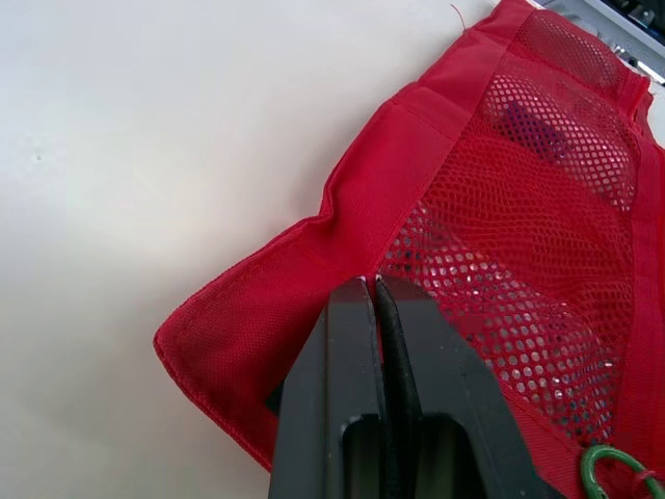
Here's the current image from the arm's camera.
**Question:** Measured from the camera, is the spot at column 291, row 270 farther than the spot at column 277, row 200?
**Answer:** no

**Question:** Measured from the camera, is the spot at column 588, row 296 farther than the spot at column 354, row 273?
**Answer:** yes

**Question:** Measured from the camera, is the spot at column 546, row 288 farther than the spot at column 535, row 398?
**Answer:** yes

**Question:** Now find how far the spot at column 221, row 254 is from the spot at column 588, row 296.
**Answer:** The straight-line distance between the spot at column 588, row 296 and the spot at column 221, row 254 is 11.9 centimetres.

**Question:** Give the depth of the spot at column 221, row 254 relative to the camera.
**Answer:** The distance between the lens and the spot at column 221, row 254 is 11.0 centimetres.

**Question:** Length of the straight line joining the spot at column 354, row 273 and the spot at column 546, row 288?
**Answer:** As the crow flies, the spot at column 354, row 273 to the spot at column 546, row 288 is 6.6 centimetres.

